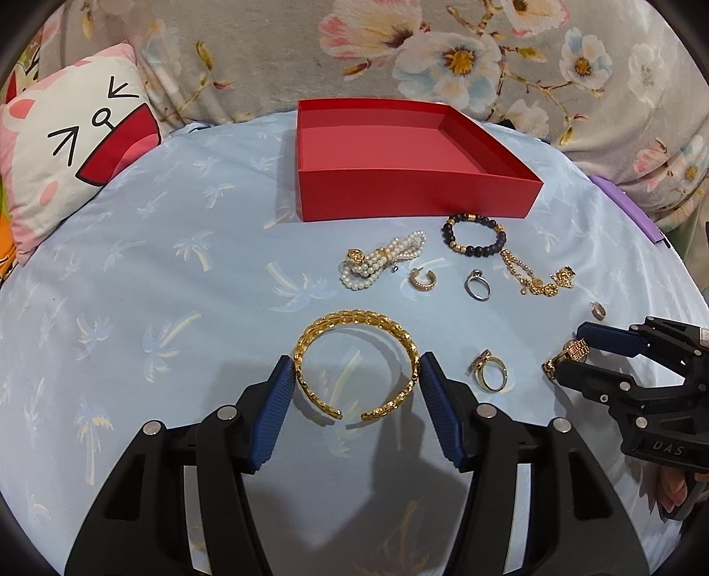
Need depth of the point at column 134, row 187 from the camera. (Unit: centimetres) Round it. 27
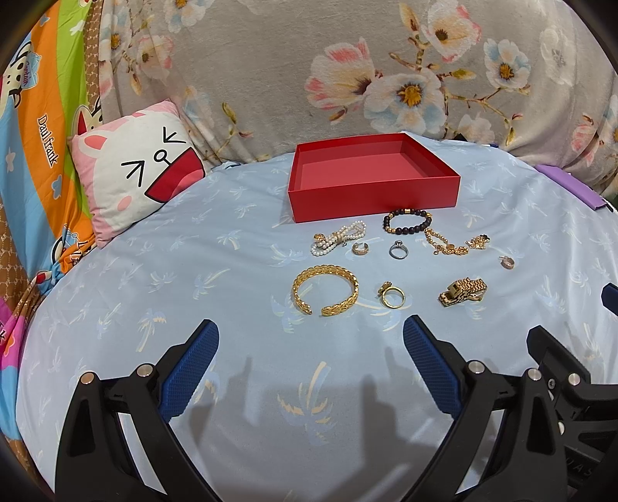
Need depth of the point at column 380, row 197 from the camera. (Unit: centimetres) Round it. 30
